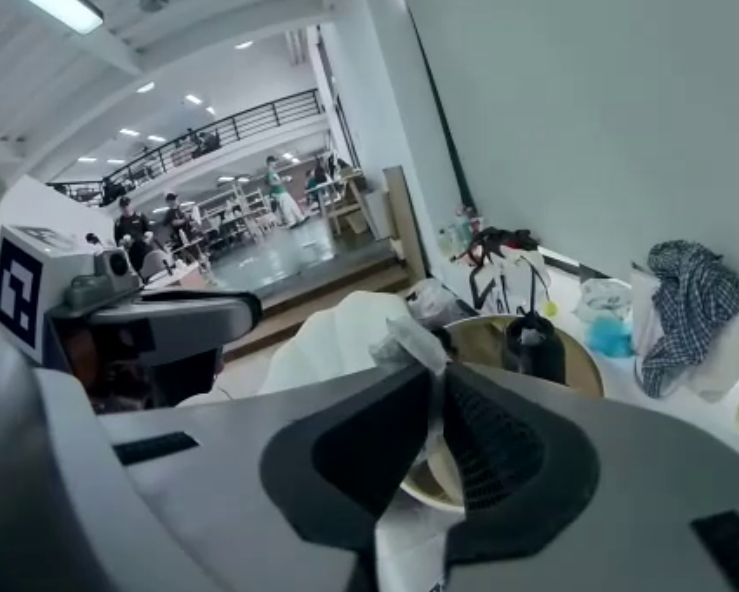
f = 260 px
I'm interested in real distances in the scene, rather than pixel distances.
straight-line distance the point at 546,21 to the point at 672,295:
32.2 in
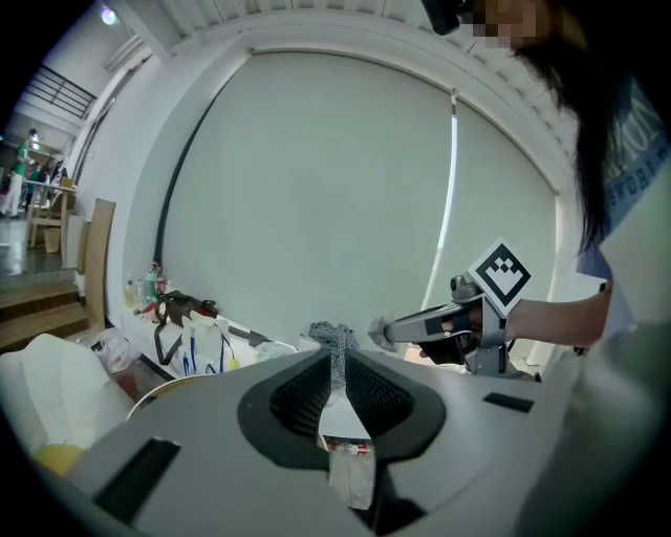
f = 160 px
straight-line distance the point at 273,355 to the point at 348,226:
27.8 in
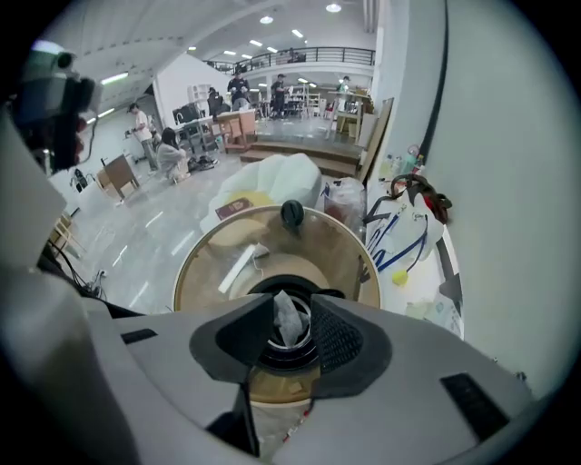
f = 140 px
straight-line distance the point at 346,210 to the point at 381,276:
23.7 in
